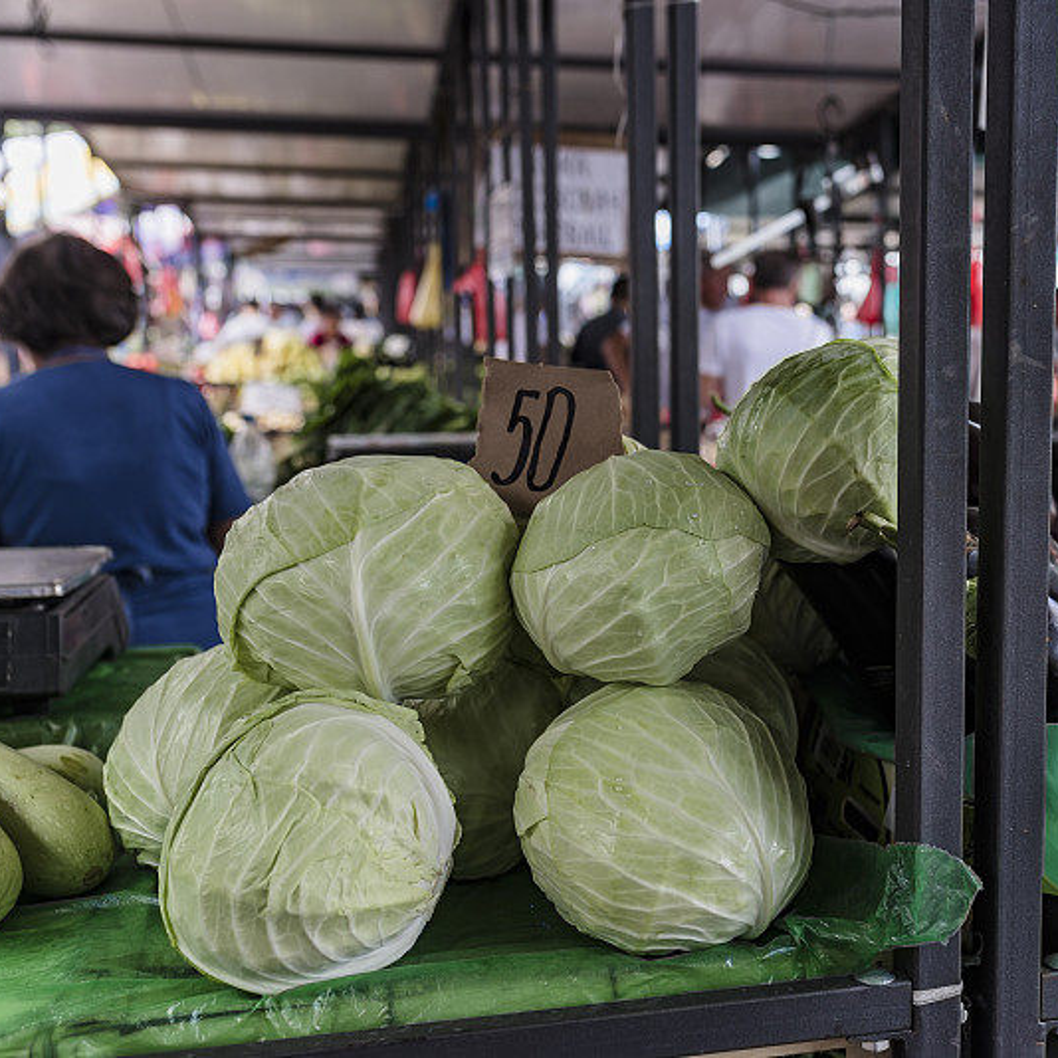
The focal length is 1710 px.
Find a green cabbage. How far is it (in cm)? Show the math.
Position in the image: (371, 579)
Edge pixels: (216, 607), (510, 555)
Size in the image = √((510 - 216)² + (607 - 555)²) = 299 px
Physical size ≈ 19.7 cm
Distance from the camera = focal length × physical size / size in the image = 1710 × 19.7 / 299 = 112.7 cm
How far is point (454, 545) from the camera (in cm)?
113.5
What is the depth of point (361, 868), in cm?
101.6
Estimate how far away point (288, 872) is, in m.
1.01
